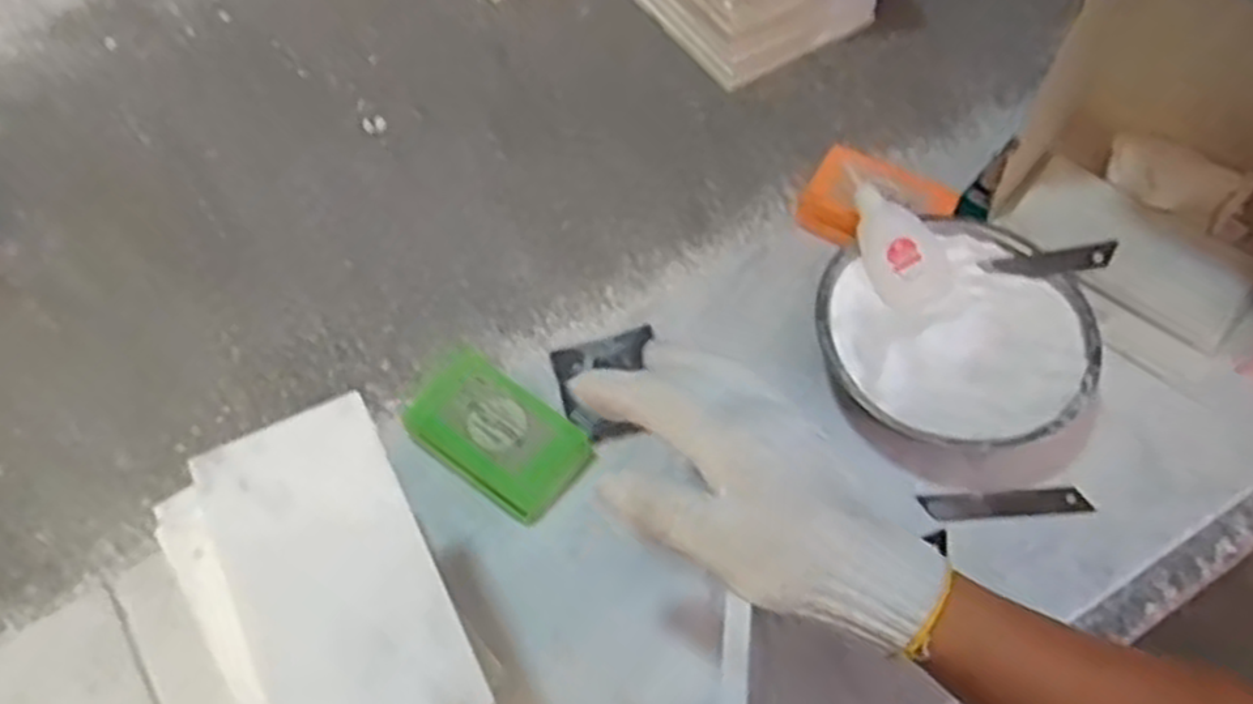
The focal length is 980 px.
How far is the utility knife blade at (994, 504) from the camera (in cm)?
57.6
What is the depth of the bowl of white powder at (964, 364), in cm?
59.4
